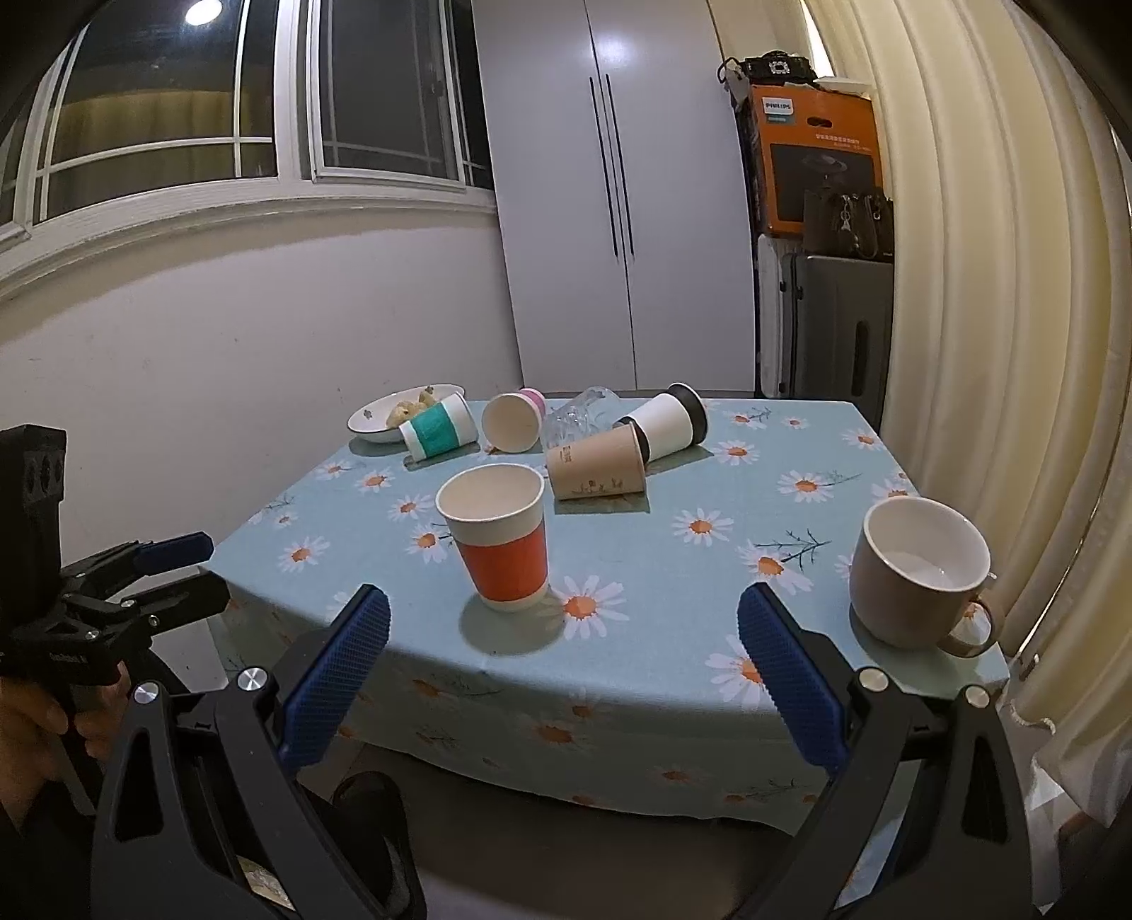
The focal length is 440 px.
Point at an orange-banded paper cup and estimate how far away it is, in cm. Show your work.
Pixel: (497, 487)
Edge pixels: (488, 464), (494, 609)
Apparent span = sqrt((494 - 488)^2 + (609 - 464)^2) = 145 px
Real span: about 10.6 cm
Depth = focal length * real span / apparent span = 440 * 10.6 / 145 = 32.2 cm
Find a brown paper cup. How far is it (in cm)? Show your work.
Pixel: (599, 464)
Edge pixels: (547, 470), (642, 457)
Apparent span = sqrt((642 - 547)^2 + (470 - 457)^2) = 96 px
Real span: about 8.9 cm
Depth = focal length * real span / apparent span = 440 * 8.9 / 96 = 40.8 cm
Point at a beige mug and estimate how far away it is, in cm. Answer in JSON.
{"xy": [921, 560], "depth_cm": 23.4}
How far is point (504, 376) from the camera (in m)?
1.81
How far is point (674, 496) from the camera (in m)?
0.41
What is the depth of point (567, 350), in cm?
180.6
